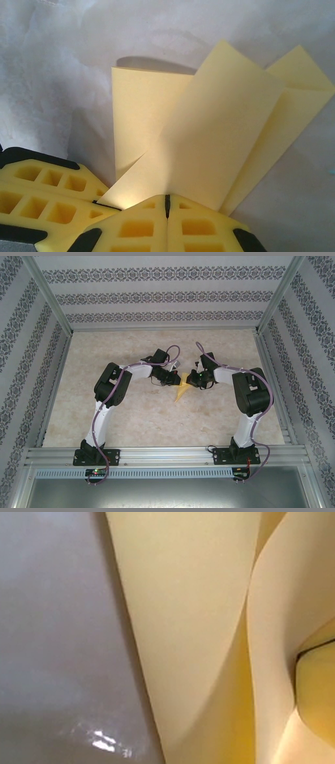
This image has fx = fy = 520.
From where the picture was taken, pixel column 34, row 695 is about 0.068 metres away.
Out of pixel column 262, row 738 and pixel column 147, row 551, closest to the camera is pixel column 147, row 551.
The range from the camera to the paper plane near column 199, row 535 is 0.082 metres.
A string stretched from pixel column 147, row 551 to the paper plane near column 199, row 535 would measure 0.010 metres.
